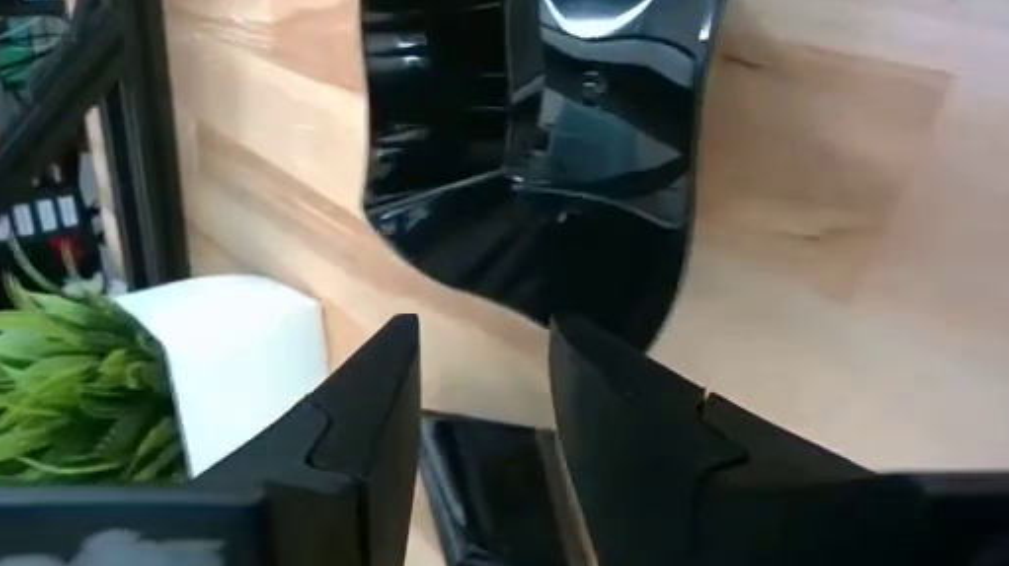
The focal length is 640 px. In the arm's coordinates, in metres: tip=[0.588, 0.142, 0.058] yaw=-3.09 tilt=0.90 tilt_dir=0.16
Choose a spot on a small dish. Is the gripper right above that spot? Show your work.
Small dish: pixel (488, 499)
Going straight down, the gripper lands at: (612, 291)
Error right in the picture ≈ -0.039 m
Error up in the picture ≈ -0.095 m
Picture right, in the arm's axes = (cos(yaw), sin(yaw)) = (cos(-3.09), sin(-3.09)) = (-0.999, -0.052)
Picture up, in the arm's axes = (-sin(yaw), cos(yaw)) = (0.052, -0.999)
Move = error right × picture right + error up × picture up = -0.039 × (-0.999, -0.052) + (-0.095) × (0.052, -0.999) = (0.034, 0.097) m
New position = tip + move = (0.588, 0.142) + (0.034, 0.097) = (0.622, 0.239) m
Length of the move = √(0.034² + 0.097²) = 0.103 m
Lined up (within 0.02 m)? 0.103 ≥ 0.02, so no
